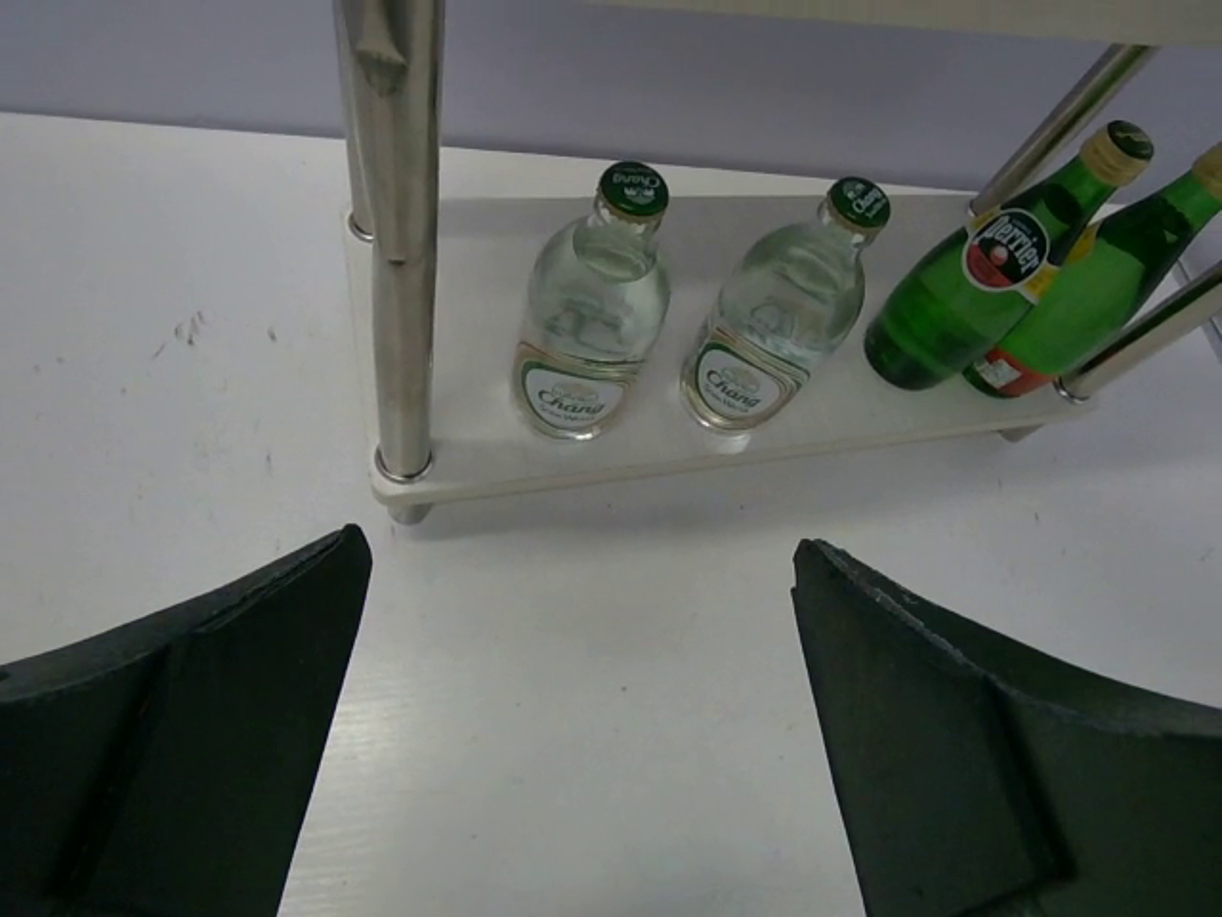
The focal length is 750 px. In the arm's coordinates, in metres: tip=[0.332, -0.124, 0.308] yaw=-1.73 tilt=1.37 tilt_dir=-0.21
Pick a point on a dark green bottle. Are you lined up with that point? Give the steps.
Dark green bottle: pixel (974, 287)
Going straight down, the gripper lands at: (467, 742)
Gap right in the picture ~ 0.240 m
Gap up in the picture ~ 0.224 m
Picture right, in the arm's axes = (cos(yaw), sin(yaw)) = (cos(-1.73), sin(-1.73)) = (-0.159, -0.987)
Picture up, in the arm's axes = (-sin(yaw), cos(yaw)) = (0.987, -0.159)
Move = gap right * picture right + gap up * picture up = 0.240 * (-0.159, -0.987) + 0.224 * (0.987, -0.159) = (0.183, -0.272) m
New position = tip + move = (0.332, -0.124) + (0.183, -0.272) = (0.515, -0.396) m
Distance to move = sqrt(0.183**2 + (-0.272)**2) = 0.328 m
Lined up (within 0.02 m)? 0.328 >= 0.02, so no
